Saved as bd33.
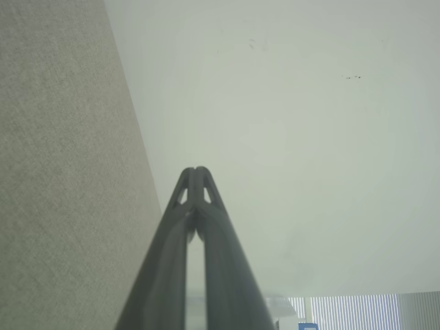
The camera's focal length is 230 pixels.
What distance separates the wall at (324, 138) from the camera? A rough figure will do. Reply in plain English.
Around 0.64 meters.
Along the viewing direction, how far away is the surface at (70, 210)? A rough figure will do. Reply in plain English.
Approximately 0.20 meters.
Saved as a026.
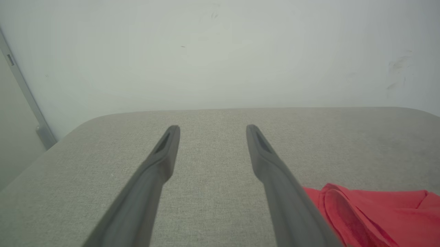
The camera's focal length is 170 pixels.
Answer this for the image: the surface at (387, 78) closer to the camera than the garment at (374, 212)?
no
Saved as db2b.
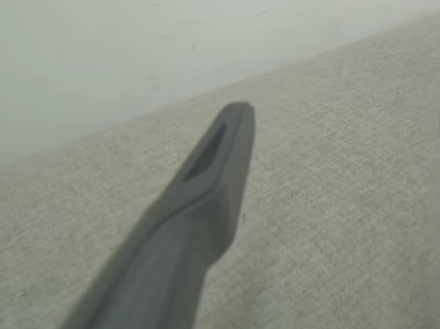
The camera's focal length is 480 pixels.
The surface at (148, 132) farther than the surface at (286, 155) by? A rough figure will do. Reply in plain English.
Something like 0.06 meters.
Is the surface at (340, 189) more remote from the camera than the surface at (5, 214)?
no
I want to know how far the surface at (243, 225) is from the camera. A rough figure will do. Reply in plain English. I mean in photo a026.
About 0.20 meters from the camera.
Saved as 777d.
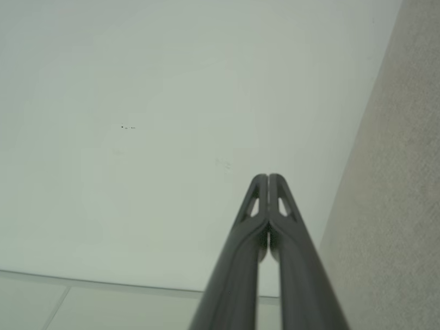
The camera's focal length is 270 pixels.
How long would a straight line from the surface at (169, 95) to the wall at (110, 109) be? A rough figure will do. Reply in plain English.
About 0.16 meters.
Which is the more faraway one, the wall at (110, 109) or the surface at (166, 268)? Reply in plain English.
The surface at (166, 268) is further away.
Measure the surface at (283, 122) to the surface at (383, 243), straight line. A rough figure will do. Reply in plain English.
It's about 0.40 meters.
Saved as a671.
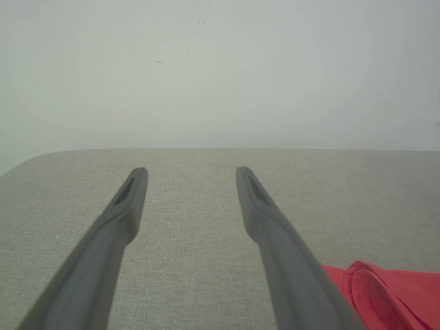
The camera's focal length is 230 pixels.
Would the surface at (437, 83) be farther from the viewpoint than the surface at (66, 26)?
yes
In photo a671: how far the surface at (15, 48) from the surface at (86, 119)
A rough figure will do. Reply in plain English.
Somewhere around 0.24 meters.
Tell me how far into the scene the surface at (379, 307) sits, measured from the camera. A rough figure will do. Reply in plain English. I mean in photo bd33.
Close to 1.04 meters.
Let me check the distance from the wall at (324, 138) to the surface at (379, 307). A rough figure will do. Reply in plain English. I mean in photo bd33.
Just about 0.94 meters.
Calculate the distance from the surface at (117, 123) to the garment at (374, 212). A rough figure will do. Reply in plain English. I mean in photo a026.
Around 0.53 meters, point to point.
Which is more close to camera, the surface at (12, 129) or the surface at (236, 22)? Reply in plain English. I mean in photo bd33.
The surface at (12, 129), I think.
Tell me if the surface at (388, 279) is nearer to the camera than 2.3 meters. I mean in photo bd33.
yes
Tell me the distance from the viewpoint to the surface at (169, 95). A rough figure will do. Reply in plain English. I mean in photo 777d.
Close to 0.64 meters.
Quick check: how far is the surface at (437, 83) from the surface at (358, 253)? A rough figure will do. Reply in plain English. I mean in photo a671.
About 0.68 meters apart.
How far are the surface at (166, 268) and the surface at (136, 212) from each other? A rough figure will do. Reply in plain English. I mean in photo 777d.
Best guess: 0.24 meters.
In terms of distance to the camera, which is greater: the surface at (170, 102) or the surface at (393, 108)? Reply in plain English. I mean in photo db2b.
I think the surface at (170, 102).
